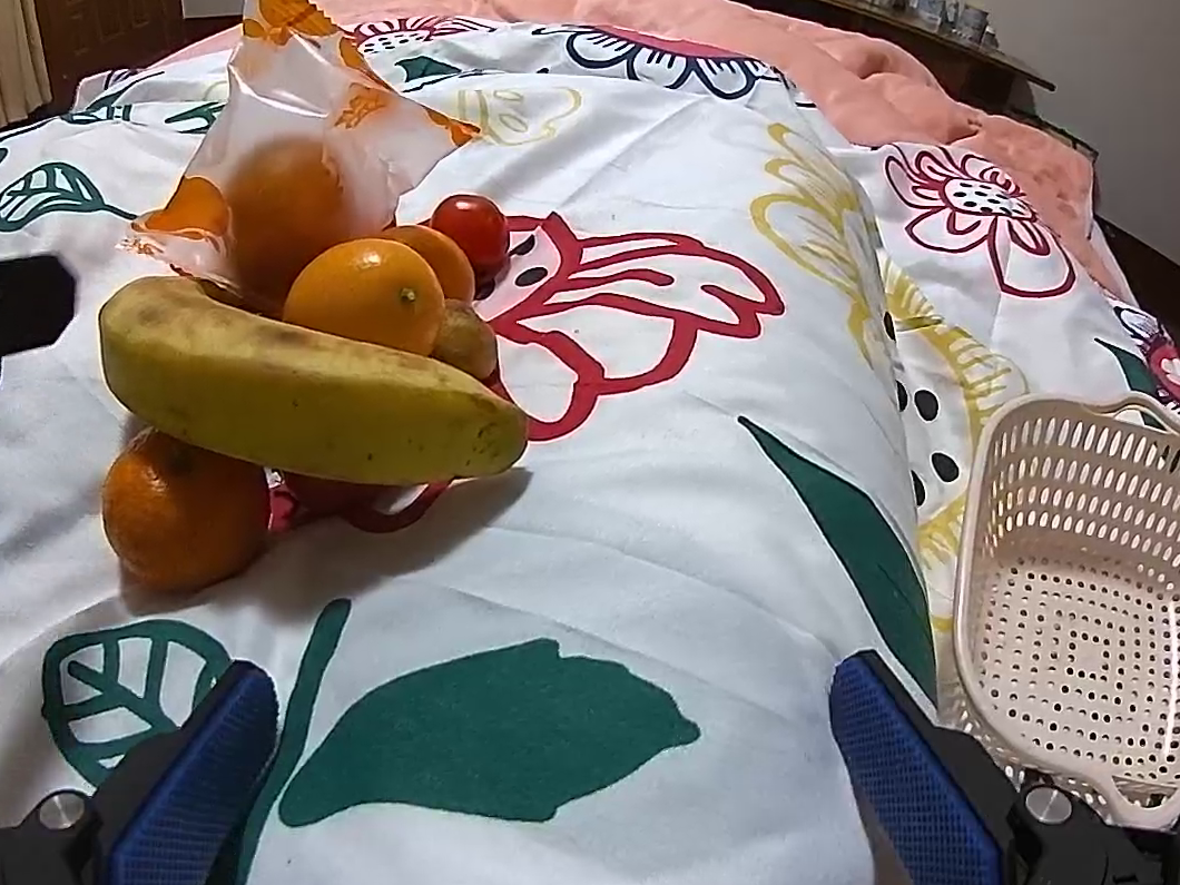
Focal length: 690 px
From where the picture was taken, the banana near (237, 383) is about 5 inches away.
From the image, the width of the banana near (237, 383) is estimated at 1 inch.
